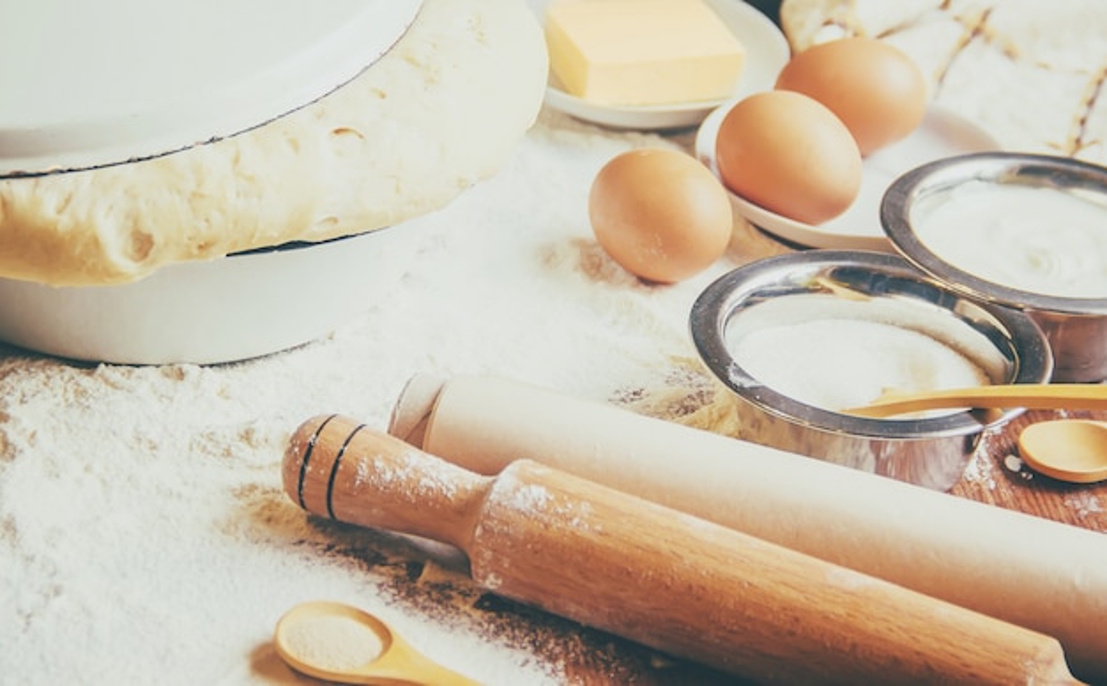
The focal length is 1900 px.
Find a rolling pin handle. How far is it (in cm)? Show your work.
Pixel: (379, 481)
Edges: (285, 451), (478, 513)
Apparent size = √((478 - 285)² + (513 - 451)²) = 203 px
Physical size ≈ 5.9 cm
Depth = focal length × physical size / apparent size = 1900 × 5.9 / 203 = 55.2 cm
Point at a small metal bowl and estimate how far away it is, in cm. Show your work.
Pixel: (895, 306)
Edges: (690, 320), (1044, 381)
Apparent size = √((1044 - 690)² + (381 - 320)²) = 359 px
Physical size ≈ 11.5 cm
Depth = focal length × physical size / apparent size = 1900 × 11.5 / 359 = 60.9 cm
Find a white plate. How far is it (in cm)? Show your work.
Pixel: (872, 181)
Edges: (738, 209), (996, 149)
Apparent size = √((996 - 738)² + (209 - 149)²) = 265 px
Physical size ≈ 10.7 cm
Depth = focal length × physical size / apparent size = 1900 × 10.7 / 265 = 76.7 cm
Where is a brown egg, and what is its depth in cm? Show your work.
Pixel: (789, 156)
Edges: (724, 119), (856, 195)
Apparent size = √((856 - 724)² + (195 - 119)²) = 152 px
Physical size ≈ 5.6 cm
Depth = focal length × physical size / apparent size = 1900 × 5.6 / 152 = 70.0 cm
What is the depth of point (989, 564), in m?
0.531
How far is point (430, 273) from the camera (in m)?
0.698
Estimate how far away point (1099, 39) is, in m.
0.823
